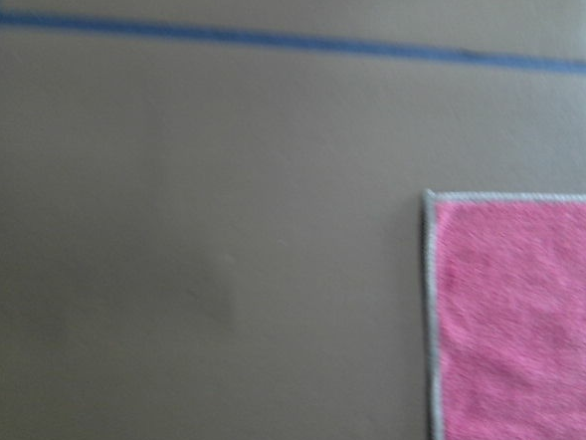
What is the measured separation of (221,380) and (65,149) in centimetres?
15.7

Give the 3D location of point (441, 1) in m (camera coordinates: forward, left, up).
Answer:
(0.330, -0.105, 0.155)

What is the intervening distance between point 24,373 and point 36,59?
0.578 ft

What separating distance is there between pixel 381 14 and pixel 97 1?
18.4cm

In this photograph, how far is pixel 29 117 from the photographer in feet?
0.85

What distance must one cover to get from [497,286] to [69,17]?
1.039ft

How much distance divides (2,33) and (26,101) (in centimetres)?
4.4

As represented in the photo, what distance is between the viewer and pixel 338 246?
11.20 inches

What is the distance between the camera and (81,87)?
268mm

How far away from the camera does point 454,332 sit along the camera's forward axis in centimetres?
29.2

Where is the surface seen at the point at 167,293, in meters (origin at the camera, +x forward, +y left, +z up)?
(0.260, 0.071, -0.041)

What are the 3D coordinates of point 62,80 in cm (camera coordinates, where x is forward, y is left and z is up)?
(26.5, 13.4, 8.1)

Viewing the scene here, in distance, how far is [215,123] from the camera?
281 millimetres

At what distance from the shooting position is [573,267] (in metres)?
0.32

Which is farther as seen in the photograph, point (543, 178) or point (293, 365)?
point (543, 178)

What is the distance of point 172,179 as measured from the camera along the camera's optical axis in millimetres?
270

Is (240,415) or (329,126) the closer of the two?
(240,415)

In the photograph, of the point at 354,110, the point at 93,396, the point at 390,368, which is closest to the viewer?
the point at 93,396

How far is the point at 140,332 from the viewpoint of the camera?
0.828ft

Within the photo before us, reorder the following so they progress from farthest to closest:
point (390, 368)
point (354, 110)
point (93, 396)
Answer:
point (354, 110) → point (390, 368) → point (93, 396)

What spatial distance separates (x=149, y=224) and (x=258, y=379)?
10.7 centimetres

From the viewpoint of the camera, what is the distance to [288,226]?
28.0cm

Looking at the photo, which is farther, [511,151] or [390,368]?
[511,151]
